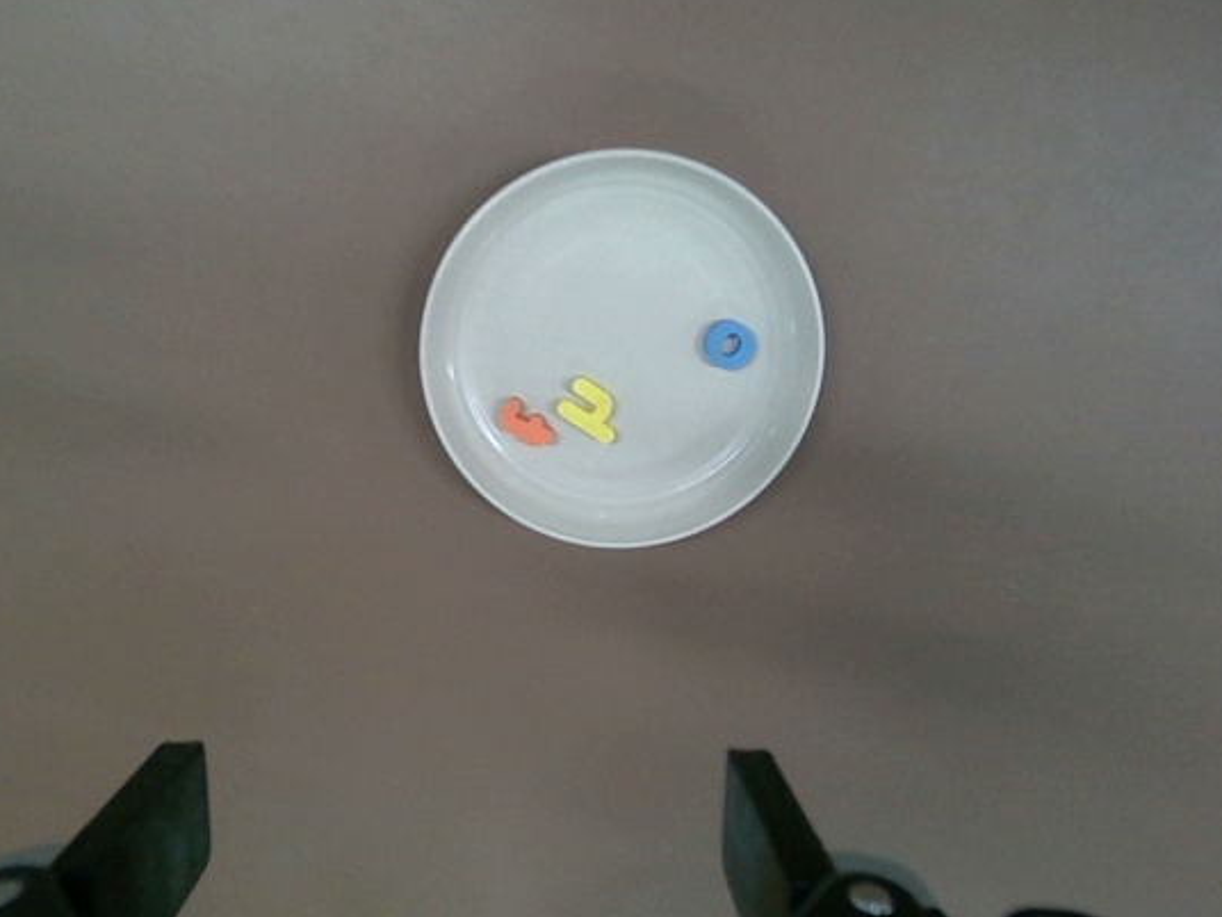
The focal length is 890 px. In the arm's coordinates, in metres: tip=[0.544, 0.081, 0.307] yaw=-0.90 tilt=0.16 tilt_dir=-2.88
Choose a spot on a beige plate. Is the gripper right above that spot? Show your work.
Beige plate: at (621, 263)
Going straight down, the gripper lands at: (544, 404)
Offset right in the picture ≈ 0.039 m
Offset up in the picture ≈ 0.072 m
Picture right, in the arm's axes = (cos(yaw), sin(yaw)) = (cos(-0.90), sin(-0.90)) = (0.622, -0.783)
Picture up, in the arm's axes = (-sin(yaw), cos(yaw)) = (0.783, 0.622)
Move = offset right * picture right + offset up * picture up = 0.039 * (0.622, -0.783) + 0.072 * (0.783, 0.622) = (0.081, 0.014) m
Goal = tip + move = (0.544, 0.081) + (0.081, 0.014) = (0.625, 0.095) m
Length of the move = sqrt(0.081^2 + 0.014^2) = 0.082 m
Lined up (within 0.02 m)? 0.082 >= 0.02, so no
